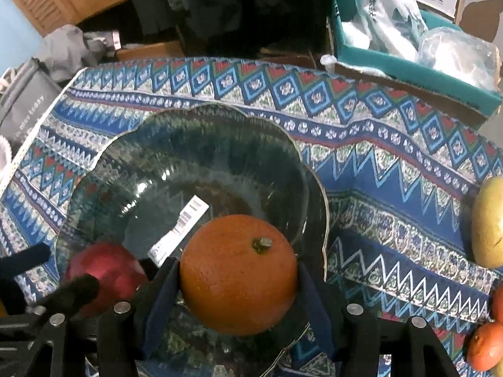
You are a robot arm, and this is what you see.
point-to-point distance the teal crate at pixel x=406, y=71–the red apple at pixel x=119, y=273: 17.6in
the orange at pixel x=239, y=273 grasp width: 2.2in
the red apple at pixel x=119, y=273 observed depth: 6.0in
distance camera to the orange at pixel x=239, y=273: 3.7in
